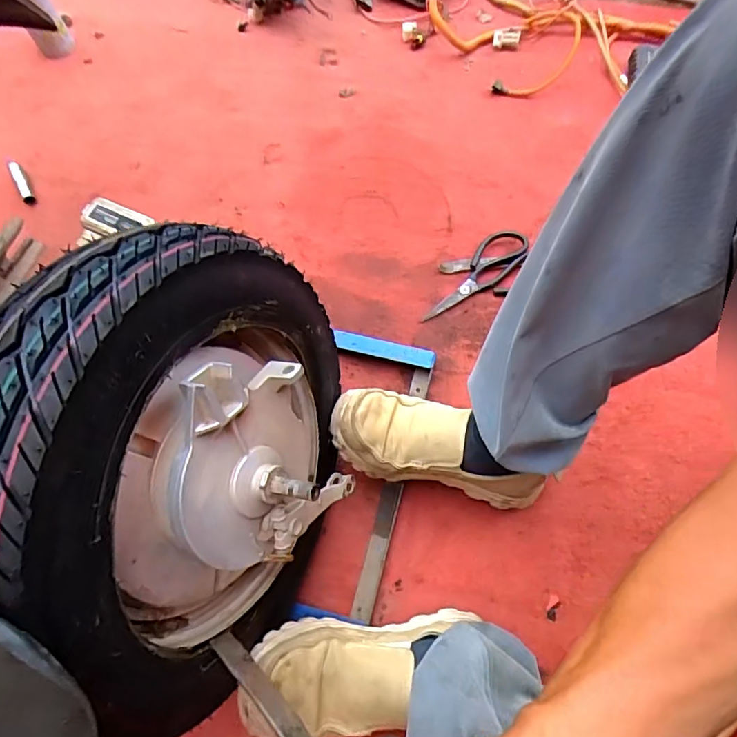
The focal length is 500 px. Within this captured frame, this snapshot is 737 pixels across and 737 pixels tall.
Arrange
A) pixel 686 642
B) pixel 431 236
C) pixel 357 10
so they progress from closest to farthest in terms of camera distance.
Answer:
pixel 686 642
pixel 431 236
pixel 357 10

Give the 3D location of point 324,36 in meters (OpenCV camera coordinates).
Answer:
(-0.081, -0.632, 0.986)

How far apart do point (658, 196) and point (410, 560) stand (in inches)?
18.33

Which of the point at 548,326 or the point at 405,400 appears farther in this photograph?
the point at 405,400

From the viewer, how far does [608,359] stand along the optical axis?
1.286 ft

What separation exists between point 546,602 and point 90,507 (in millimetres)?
499

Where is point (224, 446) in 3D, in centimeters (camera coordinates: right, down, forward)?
(-9.9, 5.4, 35.1)

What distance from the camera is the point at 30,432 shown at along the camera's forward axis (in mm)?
249

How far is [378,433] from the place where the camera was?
553 millimetres

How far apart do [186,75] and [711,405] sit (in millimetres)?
1041

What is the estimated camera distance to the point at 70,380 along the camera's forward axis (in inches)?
10.27

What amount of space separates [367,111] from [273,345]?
61.4 centimetres

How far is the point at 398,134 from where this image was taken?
86.2 cm

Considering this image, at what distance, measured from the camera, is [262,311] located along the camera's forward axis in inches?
15.92

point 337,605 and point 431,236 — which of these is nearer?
point 337,605

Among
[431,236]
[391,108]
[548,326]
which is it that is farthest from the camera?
[391,108]

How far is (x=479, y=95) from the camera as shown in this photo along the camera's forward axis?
874 millimetres

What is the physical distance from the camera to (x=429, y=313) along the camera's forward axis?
0.73 metres

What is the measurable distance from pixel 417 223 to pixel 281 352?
42.4 centimetres

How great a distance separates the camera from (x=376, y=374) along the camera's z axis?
0.70 metres

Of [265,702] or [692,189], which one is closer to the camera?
[692,189]

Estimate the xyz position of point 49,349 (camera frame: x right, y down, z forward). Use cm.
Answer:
(-16.0, -0.9, 26.1)

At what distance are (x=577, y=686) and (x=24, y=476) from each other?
0.30 m
